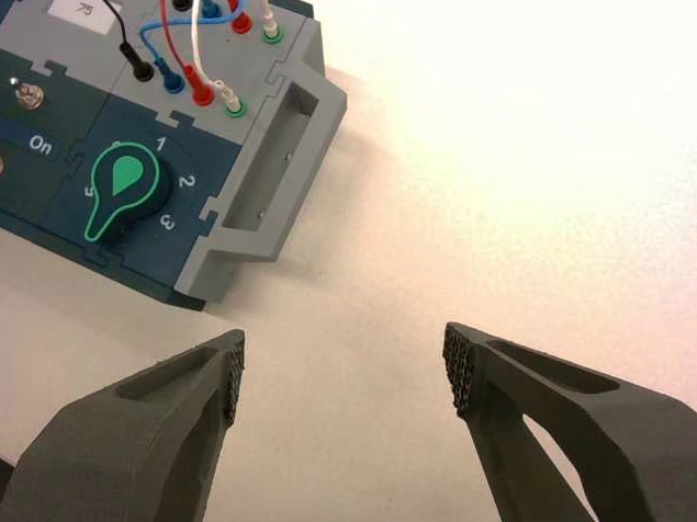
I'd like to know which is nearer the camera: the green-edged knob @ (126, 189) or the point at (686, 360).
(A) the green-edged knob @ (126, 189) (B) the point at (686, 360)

A

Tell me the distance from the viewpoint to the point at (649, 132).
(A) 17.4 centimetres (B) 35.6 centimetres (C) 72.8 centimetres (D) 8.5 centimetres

B

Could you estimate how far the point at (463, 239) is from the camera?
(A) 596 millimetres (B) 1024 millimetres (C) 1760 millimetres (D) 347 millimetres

D

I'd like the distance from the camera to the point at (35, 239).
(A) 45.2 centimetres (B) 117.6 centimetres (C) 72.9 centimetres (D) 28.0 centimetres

D

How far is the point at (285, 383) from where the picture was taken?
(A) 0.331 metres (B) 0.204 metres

A

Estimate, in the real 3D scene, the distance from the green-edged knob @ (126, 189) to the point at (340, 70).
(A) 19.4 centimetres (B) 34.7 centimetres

A

